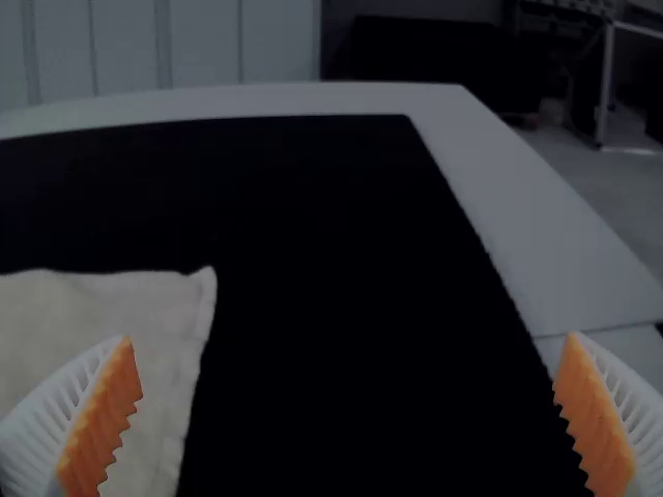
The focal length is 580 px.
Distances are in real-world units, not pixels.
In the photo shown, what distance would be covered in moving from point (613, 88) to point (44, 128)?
11.635 ft

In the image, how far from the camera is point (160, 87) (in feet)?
10.46

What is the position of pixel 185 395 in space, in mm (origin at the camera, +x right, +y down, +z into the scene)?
(-99, 88, 351)

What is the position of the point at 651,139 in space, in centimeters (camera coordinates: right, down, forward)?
(210.7, -81.1, 324.0)

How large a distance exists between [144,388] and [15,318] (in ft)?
0.49

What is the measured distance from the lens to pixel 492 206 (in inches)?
24.68

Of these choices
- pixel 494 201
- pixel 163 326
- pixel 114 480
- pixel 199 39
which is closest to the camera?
pixel 114 480

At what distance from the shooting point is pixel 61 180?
64.5 centimetres

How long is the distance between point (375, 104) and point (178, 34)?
254.8 cm

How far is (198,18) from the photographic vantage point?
9.826ft

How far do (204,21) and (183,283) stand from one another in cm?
299.4

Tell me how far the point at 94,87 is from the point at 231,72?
888 millimetres

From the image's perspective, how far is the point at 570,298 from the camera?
1.560ft

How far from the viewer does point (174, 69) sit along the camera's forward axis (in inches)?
123.86

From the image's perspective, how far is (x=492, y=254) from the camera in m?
0.54

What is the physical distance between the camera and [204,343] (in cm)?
39.3

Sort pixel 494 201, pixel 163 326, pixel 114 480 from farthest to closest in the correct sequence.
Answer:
pixel 494 201 > pixel 163 326 > pixel 114 480

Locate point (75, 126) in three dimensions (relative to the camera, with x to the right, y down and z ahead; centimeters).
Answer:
(-44.9, -22.5, 85.4)

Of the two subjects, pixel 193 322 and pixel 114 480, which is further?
pixel 193 322

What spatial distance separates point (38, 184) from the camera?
2.086 ft

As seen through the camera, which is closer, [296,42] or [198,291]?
[198,291]

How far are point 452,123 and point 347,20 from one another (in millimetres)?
2782

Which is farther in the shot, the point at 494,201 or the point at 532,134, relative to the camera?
the point at 532,134
